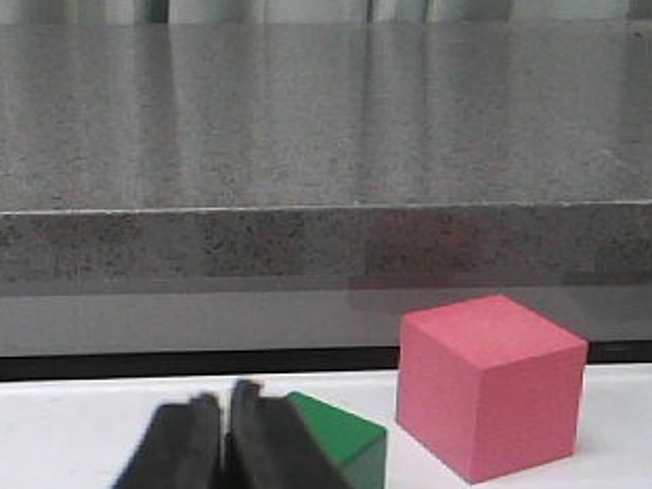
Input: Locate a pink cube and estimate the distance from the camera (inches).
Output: x=491, y=385, 18 in
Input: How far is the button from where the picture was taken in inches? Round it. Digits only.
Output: no button in this image
